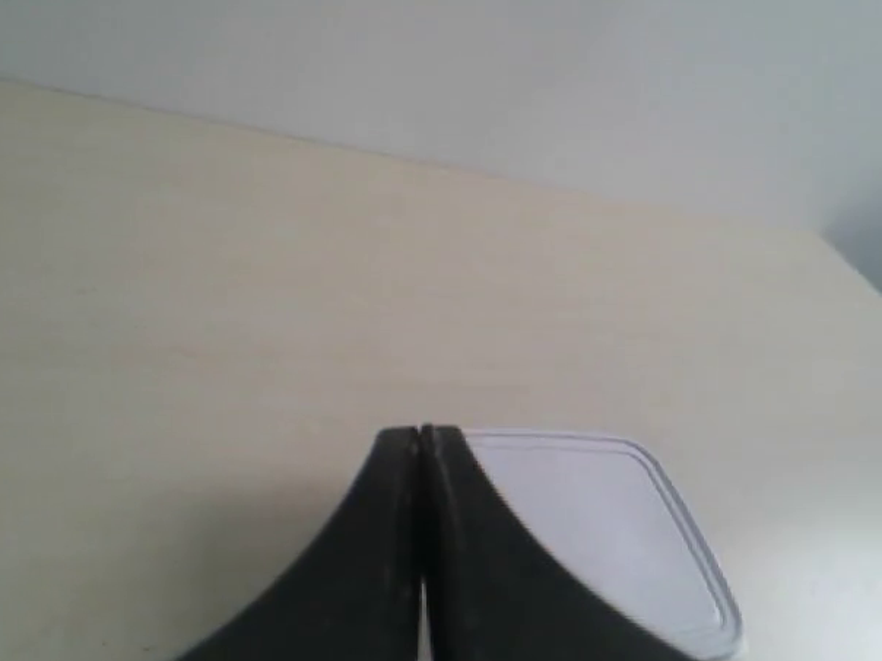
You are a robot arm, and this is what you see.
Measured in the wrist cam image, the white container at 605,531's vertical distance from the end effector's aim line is 0.236 m down.
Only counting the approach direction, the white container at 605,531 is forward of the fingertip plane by 0.277 m.
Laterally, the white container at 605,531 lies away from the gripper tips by 0.122 m to the right.
